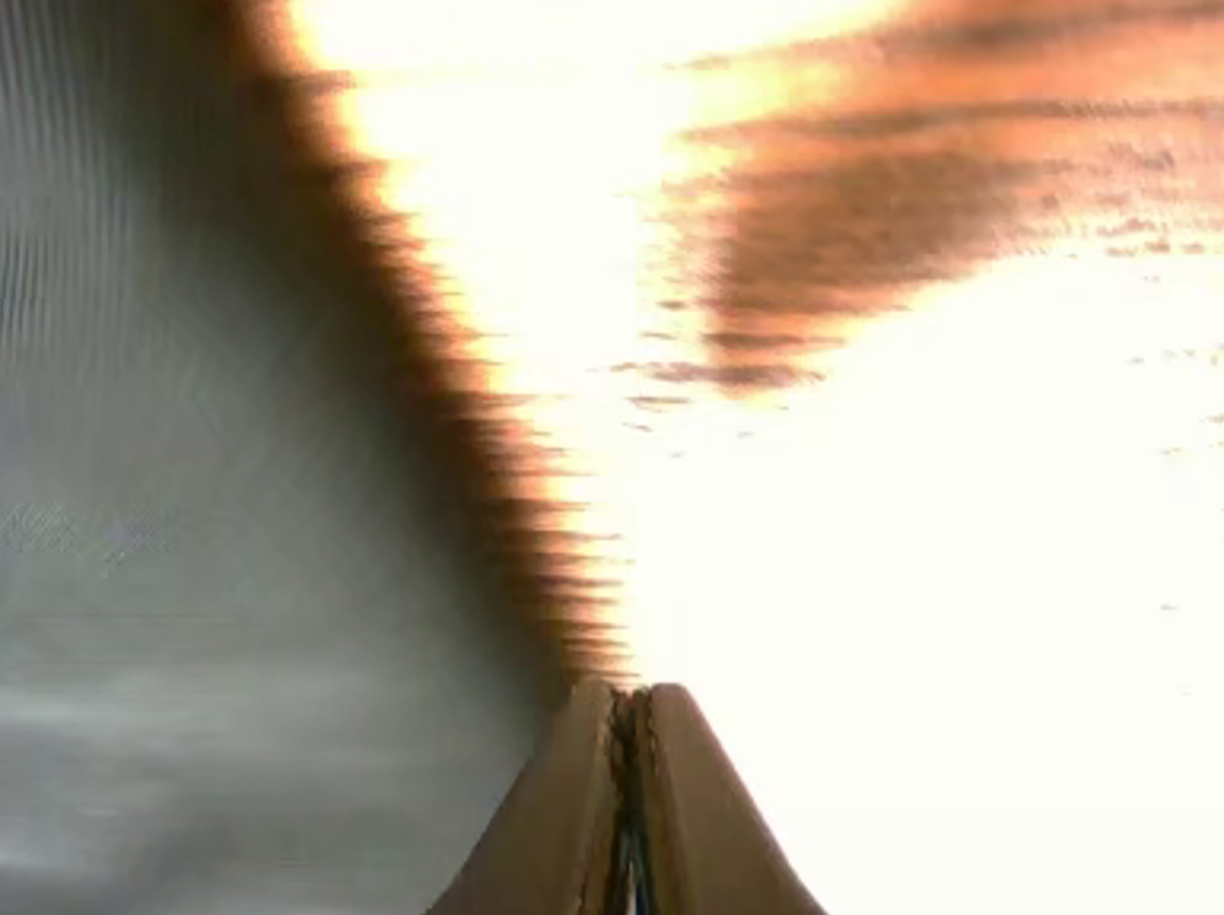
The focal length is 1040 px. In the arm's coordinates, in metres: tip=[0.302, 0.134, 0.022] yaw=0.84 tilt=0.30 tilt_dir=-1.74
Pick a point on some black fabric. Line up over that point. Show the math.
Black fabric: pixel (74, 675)
Spot straight below the gripper: (695, 514)
Error right in the picture ≈ -0.091 m
Error up in the picture ≈ -0.042 m
Picture right, in the arm's axes = (cos(yaw), sin(yaw)) = (cos(0.84), sin(0.84)) = (0.667, 0.745)
Picture up, in the arm's axes = (-sin(yaw), cos(yaw)) = (-0.745, 0.667)
Move = error right · picture right + error up · picture up = -0.091 · (0.667, 0.745) + (-0.042) · (-0.745, 0.667) = (-0.029, -0.096) m
Target = tip + move = (0.302, 0.134) + (-0.029, -0.096) = (0.273, 0.038) m
Distance to move = √((-0.029)² + (-0.096)²) = 0.100 m
Lined up already (within 0.02 m)? 0.100 ≥ 0.02, so no
